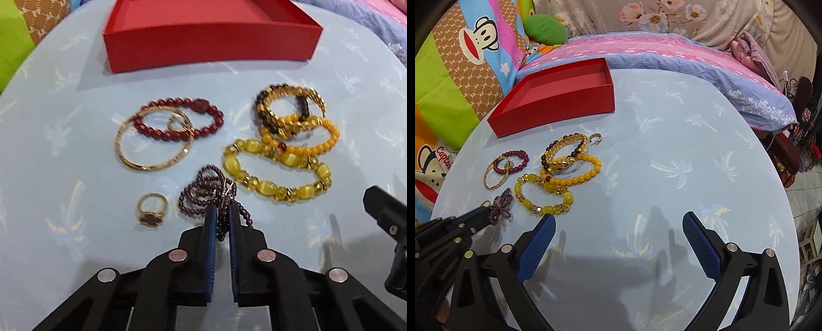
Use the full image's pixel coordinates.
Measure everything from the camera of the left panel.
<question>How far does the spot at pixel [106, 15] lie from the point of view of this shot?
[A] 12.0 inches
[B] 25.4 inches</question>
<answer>[A]</answer>
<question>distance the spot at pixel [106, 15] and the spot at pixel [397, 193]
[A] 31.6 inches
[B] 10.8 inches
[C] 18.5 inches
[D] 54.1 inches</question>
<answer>[C]</answer>
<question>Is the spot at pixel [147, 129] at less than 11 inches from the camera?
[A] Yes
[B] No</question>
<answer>[A]</answer>
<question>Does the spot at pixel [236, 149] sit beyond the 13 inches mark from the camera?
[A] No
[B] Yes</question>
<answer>[A]</answer>
